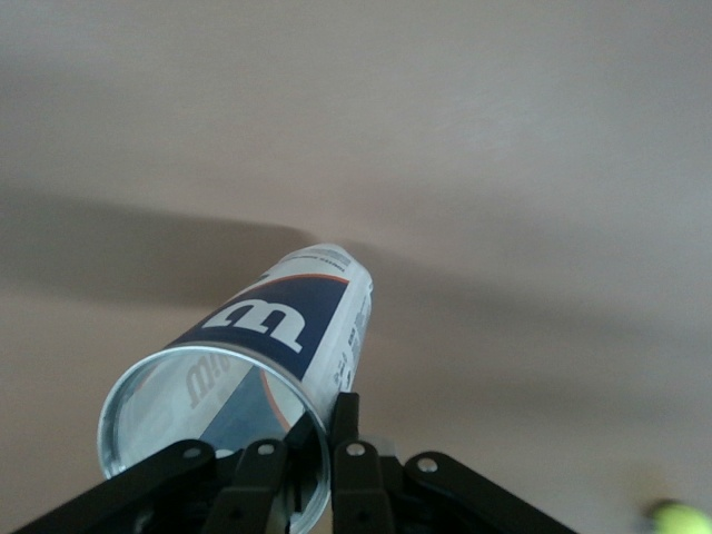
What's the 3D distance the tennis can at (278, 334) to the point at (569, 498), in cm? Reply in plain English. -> The real-world distance between the tennis can at (278, 334) and the point at (569, 498) is approximately 57.2 cm.
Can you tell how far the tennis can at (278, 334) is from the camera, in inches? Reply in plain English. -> From the viewpoint of this photo, the tennis can at (278, 334) is 6.1 in away.
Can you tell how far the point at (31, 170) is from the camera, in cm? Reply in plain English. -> Along the camera's viewing axis, the point at (31, 170) is 29.4 cm out.
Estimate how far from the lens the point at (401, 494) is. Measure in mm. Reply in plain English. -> Relative to the camera, the point at (401, 494) sits at a depth of 108 mm.
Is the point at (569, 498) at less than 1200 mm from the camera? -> Yes.
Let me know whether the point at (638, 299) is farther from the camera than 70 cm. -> No.
